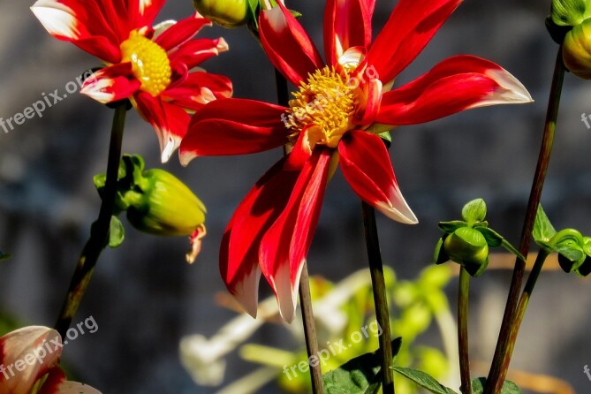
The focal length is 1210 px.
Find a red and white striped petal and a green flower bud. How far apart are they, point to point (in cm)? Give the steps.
Red and white striped petal: pixel (293, 234), depth ≈ 31.7 cm
Green flower bud: pixel (589, 35), depth ≈ 31.9 cm
Gap across the image ≈ 9.4 cm
Depth gap = 31.9 − 31.7 = 0.2 cm
Total distance = √(gap across the image² + depth gap²) = √(9.4² + 0.2²) = 9.4 cm
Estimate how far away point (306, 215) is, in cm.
31.9
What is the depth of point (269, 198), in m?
0.34
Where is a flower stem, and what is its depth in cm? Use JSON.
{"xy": [97, 226], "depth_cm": 36.7}
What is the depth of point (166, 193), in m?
0.40
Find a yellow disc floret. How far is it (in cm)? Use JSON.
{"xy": [322, 107], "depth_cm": 33.7}
